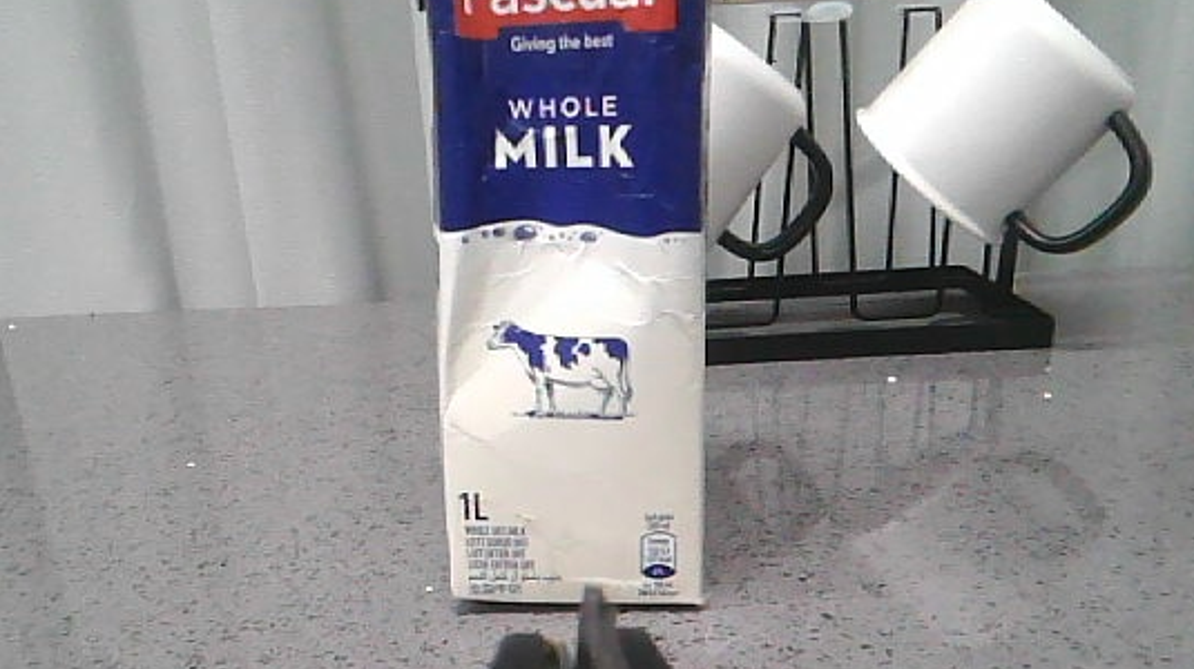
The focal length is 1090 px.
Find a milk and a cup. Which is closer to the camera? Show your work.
Milk: at (570, 74), depth ~ 26.9 cm
Cup: at (1009, 92), depth ~ 47.1 cm
Compare the depths: 26.9 < 47.1
Answer: milk
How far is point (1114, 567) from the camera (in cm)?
33.3
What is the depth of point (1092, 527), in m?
0.359
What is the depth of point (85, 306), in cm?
71.8
